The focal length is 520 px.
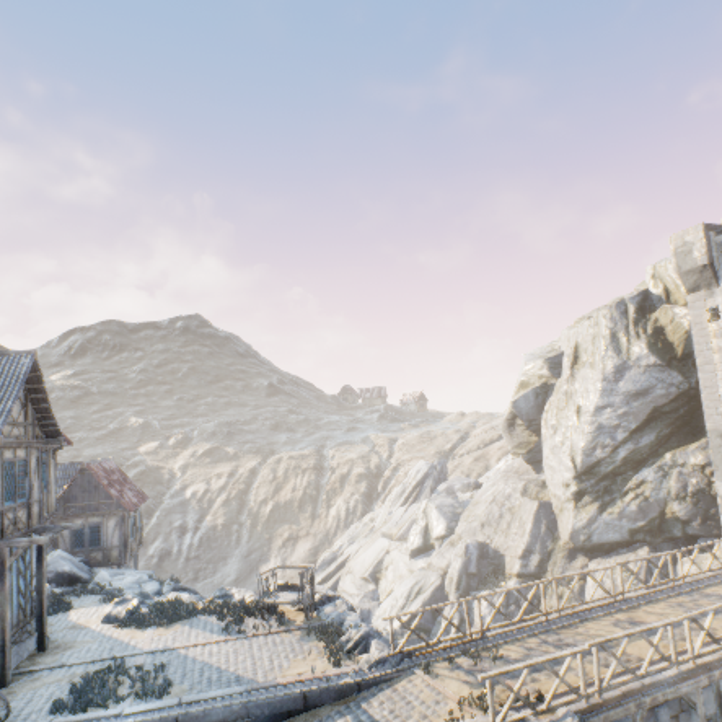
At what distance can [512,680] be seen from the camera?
12785mm

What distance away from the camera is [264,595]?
17960 millimetres

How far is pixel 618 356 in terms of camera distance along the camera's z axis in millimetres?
29833

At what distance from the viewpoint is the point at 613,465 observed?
1151 inches

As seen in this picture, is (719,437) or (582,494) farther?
(582,494)

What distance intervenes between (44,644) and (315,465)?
5454cm

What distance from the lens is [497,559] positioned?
35.2m

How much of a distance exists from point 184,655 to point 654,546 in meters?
24.6

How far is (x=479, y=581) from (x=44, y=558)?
1068 inches

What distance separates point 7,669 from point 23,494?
204 inches

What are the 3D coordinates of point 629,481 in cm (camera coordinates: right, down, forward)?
(1452, 669, 2882)

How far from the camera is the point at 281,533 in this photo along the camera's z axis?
57135 millimetres

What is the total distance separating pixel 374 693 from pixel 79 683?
8.45 m

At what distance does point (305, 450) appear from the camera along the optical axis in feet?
256

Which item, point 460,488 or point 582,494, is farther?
point 460,488

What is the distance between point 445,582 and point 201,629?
22.1 meters

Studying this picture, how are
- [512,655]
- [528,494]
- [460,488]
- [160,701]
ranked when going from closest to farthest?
[160,701] → [512,655] → [528,494] → [460,488]

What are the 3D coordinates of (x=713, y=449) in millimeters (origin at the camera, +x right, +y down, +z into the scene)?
(16143, 4183, 24717)

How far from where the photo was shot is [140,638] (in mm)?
17337

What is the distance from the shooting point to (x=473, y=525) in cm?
3903

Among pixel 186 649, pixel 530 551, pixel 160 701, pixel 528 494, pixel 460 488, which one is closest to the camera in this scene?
pixel 160 701

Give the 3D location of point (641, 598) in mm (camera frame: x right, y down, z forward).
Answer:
(9509, 8199, 17925)

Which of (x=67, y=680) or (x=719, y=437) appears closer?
(x=67, y=680)
